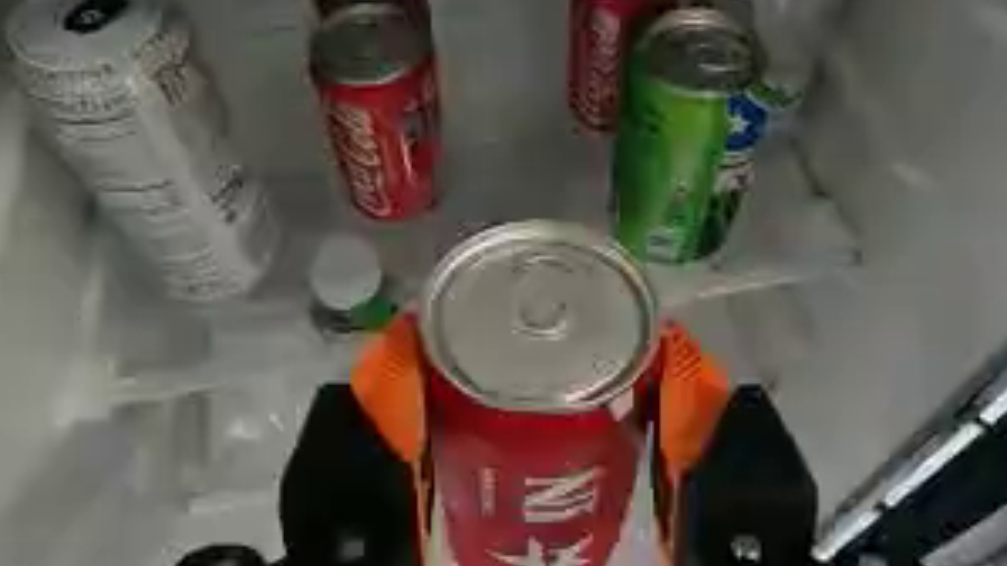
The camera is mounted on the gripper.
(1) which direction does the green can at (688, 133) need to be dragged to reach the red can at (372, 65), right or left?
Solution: left
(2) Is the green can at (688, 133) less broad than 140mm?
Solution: Yes
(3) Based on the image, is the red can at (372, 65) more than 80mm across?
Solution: No
